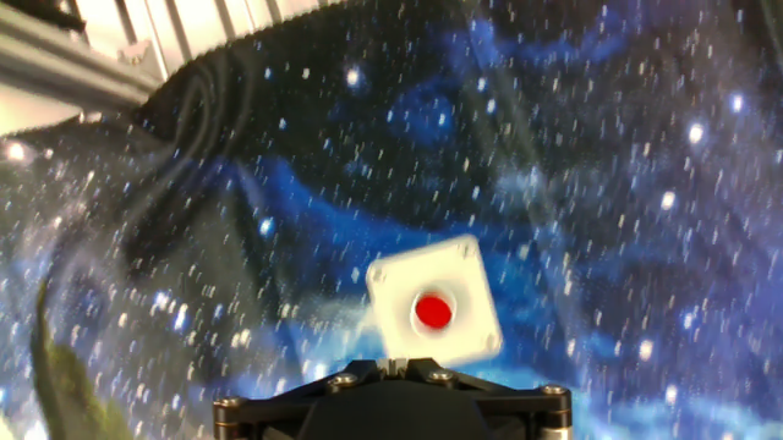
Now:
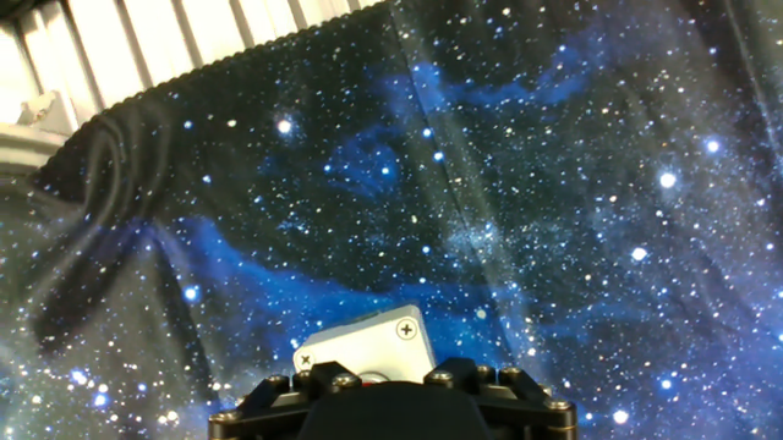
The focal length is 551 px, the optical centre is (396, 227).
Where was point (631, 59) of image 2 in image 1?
[666, 21]
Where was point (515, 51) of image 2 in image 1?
[562, 12]
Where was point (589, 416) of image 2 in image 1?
[617, 347]
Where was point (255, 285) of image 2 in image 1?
[322, 218]
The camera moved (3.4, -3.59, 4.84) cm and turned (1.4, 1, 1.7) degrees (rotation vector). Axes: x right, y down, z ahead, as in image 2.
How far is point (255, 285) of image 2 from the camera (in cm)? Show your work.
Same point in image 1: (322, 218)
Lens distortion: small
Corrected for the turn = (322, 218) rotated by (-1.4, -1, -1.7) degrees = (312, 234)
Disparity in x = 312 − 255 = 57 px
Pixels from centre = 312 − 396 = -84 px
Depth = (focal length × move right − pixels from centre × move ahead) ÷ disparity = (551 × 3.4 − (-84) × 4.84) ÷ 57 = (1873.4 − (-406.56)) ÷ 57 = 2279.96 ÷ 57 = 40.0 cm
